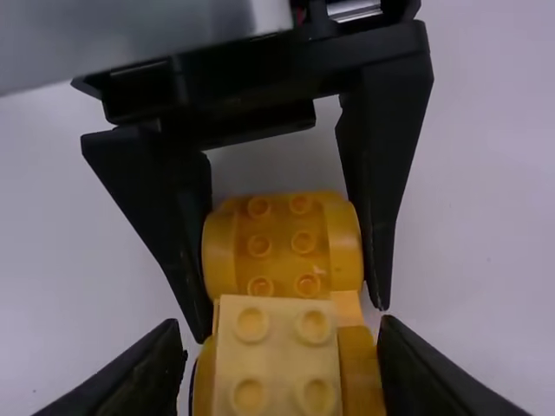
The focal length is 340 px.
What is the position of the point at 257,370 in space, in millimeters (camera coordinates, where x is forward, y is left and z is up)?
(86, 5, -40)

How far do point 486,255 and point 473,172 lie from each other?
4.3 centimetres

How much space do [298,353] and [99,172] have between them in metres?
0.074

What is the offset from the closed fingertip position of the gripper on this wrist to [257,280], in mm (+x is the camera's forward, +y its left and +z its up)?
(20, 8, 12)

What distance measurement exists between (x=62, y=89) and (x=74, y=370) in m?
0.166

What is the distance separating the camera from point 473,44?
21.1 cm

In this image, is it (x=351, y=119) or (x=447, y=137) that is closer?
(x=351, y=119)

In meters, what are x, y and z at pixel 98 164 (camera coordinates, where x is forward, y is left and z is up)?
(0.094, 0.050, 0.013)

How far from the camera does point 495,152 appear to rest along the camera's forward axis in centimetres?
17.0

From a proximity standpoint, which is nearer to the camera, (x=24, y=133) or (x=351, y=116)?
(x=351, y=116)

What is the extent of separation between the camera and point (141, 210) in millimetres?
103

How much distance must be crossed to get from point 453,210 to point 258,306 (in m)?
0.109

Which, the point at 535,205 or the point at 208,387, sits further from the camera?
the point at 535,205

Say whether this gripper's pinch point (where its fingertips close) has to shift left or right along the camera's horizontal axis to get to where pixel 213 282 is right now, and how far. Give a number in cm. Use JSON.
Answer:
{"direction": "left", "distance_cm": 2.3}

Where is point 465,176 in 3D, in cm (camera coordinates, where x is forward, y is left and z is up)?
(16.4, -9.1, 1.7)

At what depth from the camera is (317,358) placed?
0.089 metres

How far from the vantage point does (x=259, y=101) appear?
10.1 cm

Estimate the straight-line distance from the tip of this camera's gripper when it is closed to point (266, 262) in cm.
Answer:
2.8

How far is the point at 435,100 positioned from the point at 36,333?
224mm

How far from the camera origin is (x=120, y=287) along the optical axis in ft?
0.475

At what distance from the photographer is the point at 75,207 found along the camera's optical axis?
0.165 meters

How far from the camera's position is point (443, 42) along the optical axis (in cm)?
21.3

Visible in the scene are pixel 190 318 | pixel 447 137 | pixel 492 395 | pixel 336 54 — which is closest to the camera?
pixel 492 395

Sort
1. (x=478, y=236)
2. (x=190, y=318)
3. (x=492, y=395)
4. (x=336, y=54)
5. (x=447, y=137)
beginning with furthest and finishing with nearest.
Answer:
(x=447, y=137) > (x=478, y=236) > (x=190, y=318) > (x=336, y=54) > (x=492, y=395)

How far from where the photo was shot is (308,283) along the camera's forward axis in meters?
0.115

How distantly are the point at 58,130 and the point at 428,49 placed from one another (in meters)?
0.194

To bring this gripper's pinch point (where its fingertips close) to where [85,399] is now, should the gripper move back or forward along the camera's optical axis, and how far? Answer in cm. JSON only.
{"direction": "back", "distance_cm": 3.9}
